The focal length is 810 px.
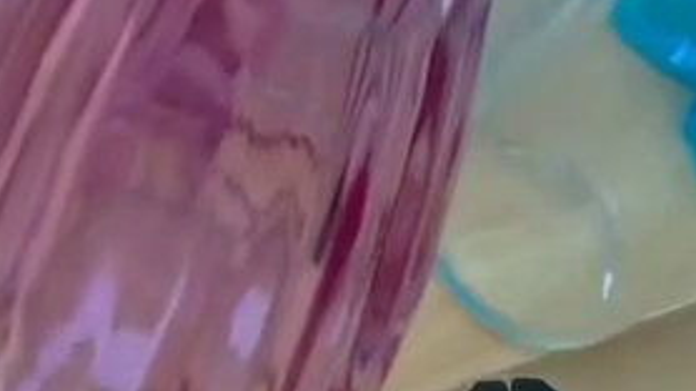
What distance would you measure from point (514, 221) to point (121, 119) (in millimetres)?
104

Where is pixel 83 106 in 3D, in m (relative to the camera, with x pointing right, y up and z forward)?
(-0.030, 0.010, 0.098)

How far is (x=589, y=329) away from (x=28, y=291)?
0.12m

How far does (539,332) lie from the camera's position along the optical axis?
16.9 centimetres

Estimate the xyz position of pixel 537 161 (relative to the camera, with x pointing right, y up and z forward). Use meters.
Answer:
(0.046, 0.008, 0.193)

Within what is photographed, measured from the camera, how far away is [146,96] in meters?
0.10

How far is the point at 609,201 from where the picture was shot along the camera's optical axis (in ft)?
0.63

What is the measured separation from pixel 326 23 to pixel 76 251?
0.04 metres

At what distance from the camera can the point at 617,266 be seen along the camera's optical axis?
18.4 cm

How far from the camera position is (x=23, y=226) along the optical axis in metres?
0.10

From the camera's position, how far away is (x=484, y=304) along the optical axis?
0.548ft

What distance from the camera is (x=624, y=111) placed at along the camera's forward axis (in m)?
0.22

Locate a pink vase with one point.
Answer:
[184, 239]

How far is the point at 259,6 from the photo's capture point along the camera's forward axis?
0.09m
